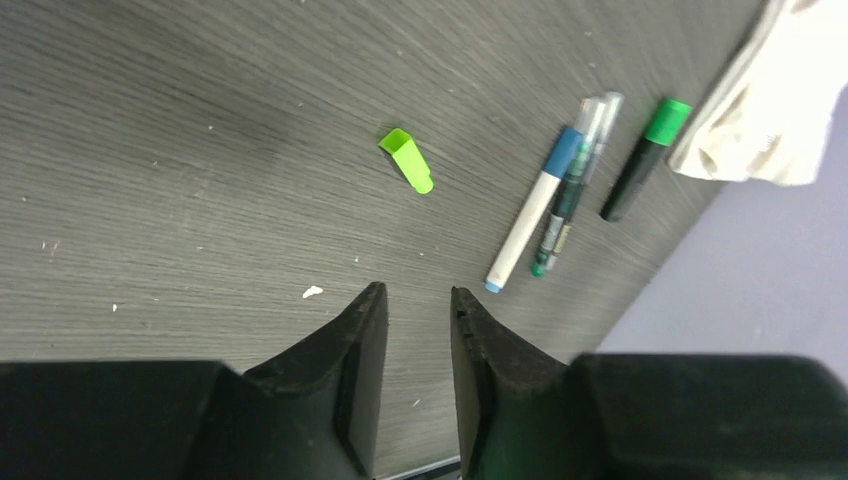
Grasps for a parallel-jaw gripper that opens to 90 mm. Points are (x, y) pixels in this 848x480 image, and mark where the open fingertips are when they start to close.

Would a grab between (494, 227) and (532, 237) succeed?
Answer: Yes

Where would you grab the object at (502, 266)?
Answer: [[502, 215], [538, 224]]

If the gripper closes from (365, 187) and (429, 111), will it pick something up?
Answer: Yes

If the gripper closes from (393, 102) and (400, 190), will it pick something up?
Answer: No

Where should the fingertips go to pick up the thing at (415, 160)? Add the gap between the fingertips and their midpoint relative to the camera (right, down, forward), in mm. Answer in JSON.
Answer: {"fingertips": [[379, 186], [431, 137]], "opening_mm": 34, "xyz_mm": [-9, -38, 203]}

